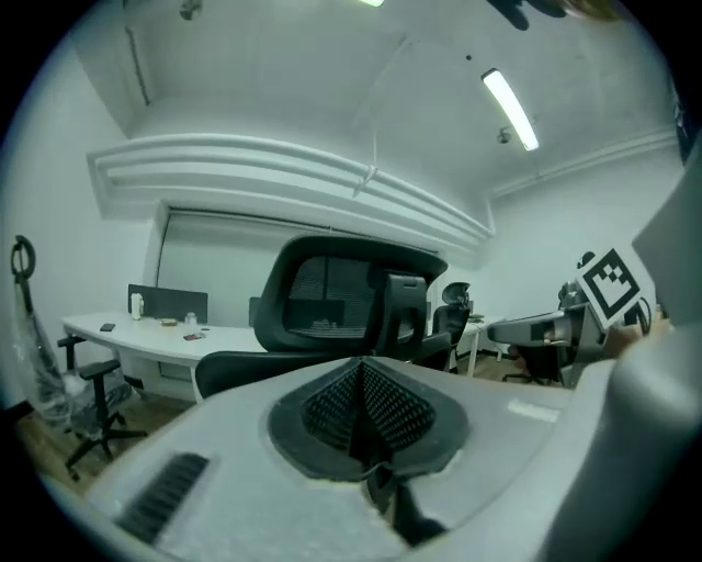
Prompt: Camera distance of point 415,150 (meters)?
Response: Approximately 1.82 m

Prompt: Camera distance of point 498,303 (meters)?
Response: Approximately 2.16 m

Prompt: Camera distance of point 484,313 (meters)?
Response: Approximately 2.33 m

